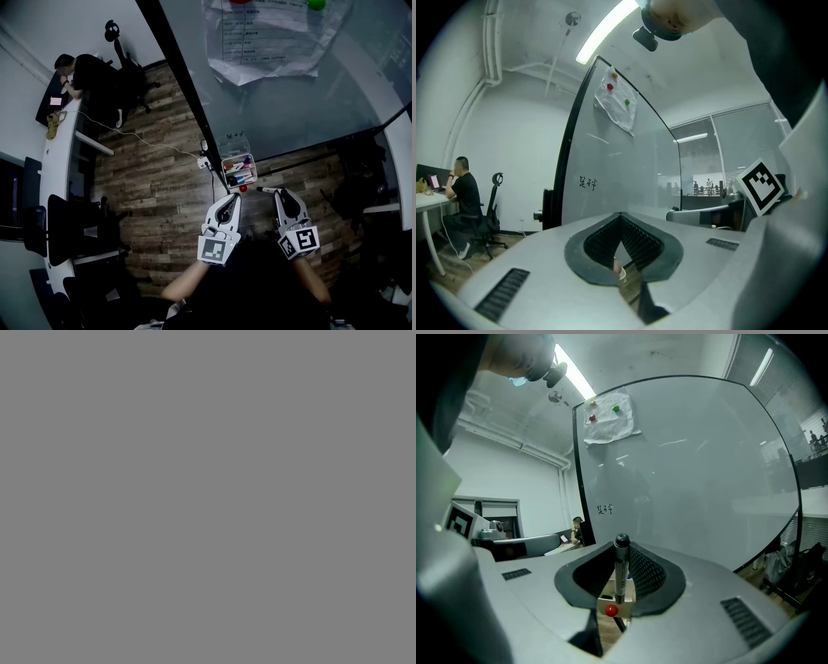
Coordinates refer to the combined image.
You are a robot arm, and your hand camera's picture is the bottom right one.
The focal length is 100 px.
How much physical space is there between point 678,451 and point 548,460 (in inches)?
122.66

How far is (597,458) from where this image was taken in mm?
308

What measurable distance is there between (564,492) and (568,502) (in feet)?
1.030

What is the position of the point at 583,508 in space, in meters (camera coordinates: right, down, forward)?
(-0.127, 0.040, 0.307)

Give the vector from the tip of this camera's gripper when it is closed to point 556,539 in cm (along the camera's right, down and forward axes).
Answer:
(-10.2, 1.7, 2.8)

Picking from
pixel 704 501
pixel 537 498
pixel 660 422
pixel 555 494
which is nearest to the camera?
pixel 704 501

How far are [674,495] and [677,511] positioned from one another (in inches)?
1.77

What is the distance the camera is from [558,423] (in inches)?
75.76

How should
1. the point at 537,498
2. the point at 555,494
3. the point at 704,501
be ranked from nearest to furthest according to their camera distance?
the point at 704,501
the point at 537,498
the point at 555,494

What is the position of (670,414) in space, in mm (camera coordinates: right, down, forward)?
(170, -290, 259)

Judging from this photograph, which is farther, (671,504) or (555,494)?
(555,494)

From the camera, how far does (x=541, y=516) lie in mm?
1801

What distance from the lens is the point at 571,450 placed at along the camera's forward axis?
2588mm

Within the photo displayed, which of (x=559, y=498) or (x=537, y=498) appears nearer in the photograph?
(x=537, y=498)

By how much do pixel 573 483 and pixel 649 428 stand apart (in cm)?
287.3

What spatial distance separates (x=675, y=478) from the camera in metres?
0.250

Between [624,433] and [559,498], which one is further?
[559,498]

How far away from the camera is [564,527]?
228.3cm

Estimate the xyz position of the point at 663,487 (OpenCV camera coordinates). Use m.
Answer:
(0.114, -0.025, 0.256)

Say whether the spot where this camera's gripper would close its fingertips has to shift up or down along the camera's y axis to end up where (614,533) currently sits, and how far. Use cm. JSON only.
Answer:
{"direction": "down", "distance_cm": 5.8}

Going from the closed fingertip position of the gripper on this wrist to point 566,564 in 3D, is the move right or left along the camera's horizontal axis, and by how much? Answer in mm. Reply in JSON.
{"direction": "left", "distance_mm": 30}

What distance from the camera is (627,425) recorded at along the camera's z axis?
290mm

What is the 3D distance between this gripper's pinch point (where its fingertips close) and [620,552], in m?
0.012

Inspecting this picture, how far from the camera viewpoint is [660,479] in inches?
10.18

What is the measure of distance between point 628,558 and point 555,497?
286.0 cm

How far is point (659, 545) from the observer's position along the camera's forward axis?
24.6 centimetres

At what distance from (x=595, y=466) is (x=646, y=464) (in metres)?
0.165
